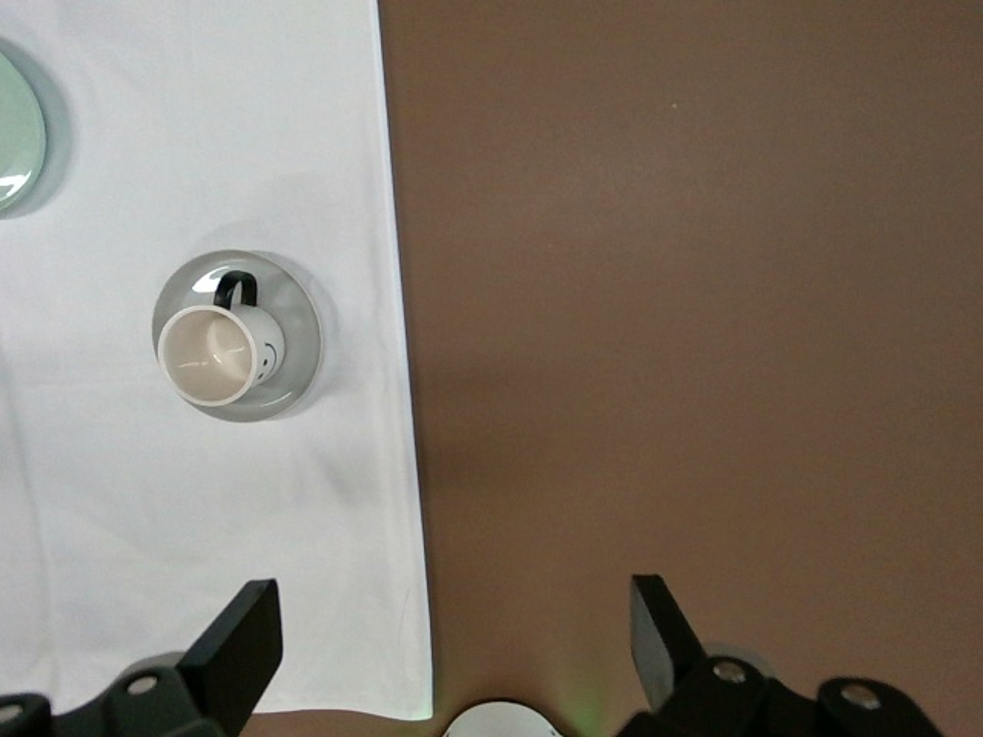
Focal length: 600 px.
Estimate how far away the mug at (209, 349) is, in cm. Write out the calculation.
Real span ≈ 11.0 cm
Endpoints: (168, 376), (267, 313)
Span in the image = √((267 - 168)² + (376 - 313)²) = 117 px
Depth = focal length × real span / span in the image = 600 × 11.0 / 117 = 56.4 cm
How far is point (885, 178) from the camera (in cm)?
57.4
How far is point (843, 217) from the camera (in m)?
0.582
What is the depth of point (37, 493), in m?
0.688
